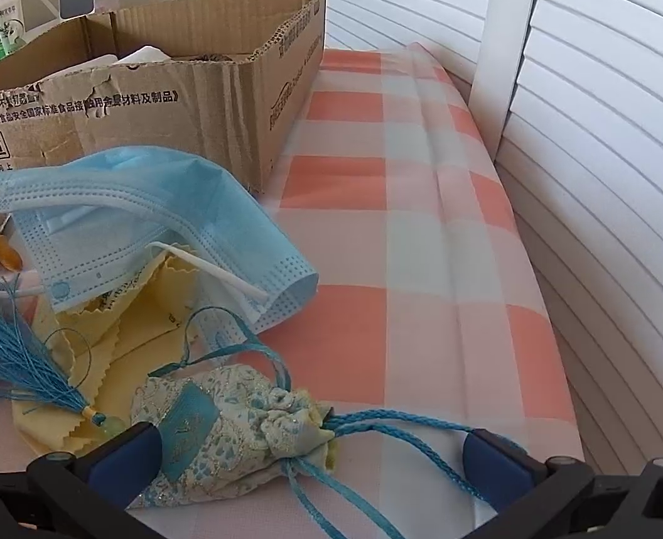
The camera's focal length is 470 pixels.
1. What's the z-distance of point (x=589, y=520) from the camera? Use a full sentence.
Point (x=589, y=520) has a depth from the camera of 79 mm.
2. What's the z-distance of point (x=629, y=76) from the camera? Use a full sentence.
Point (x=629, y=76) has a depth from the camera of 229 mm.
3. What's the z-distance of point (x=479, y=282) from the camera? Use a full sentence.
Point (x=479, y=282) has a depth from the camera of 206 mm.
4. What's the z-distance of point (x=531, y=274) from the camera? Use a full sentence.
Point (x=531, y=274) has a depth from the camera of 224 mm.
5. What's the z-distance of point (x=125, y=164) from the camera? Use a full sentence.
Point (x=125, y=164) has a depth from the camera of 174 mm.
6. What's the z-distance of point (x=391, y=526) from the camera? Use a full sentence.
Point (x=391, y=526) has a depth from the camera of 126 mm.
